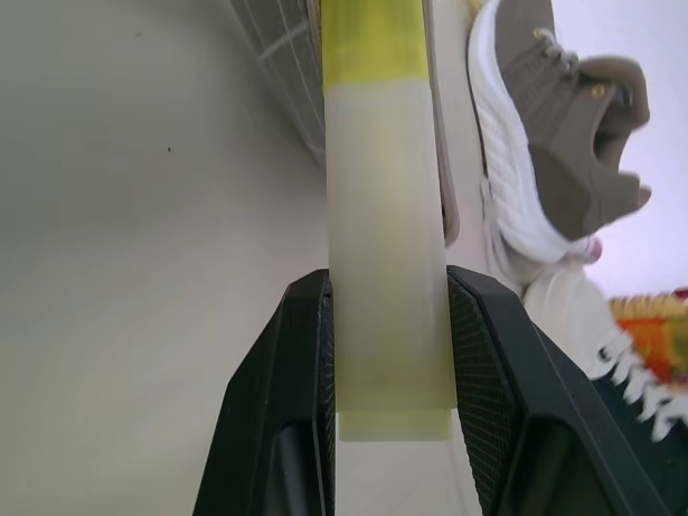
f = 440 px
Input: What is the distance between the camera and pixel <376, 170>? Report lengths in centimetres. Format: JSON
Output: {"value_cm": 9.2}
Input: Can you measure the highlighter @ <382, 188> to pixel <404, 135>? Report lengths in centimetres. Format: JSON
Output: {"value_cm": 1.2}
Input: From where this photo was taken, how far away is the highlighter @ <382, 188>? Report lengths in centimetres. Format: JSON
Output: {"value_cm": 9.2}
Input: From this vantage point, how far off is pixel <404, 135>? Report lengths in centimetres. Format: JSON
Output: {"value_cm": 9.3}
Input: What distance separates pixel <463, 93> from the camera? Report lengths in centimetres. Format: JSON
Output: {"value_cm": 37.3}
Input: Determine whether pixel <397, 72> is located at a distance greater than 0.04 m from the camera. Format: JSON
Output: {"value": true}
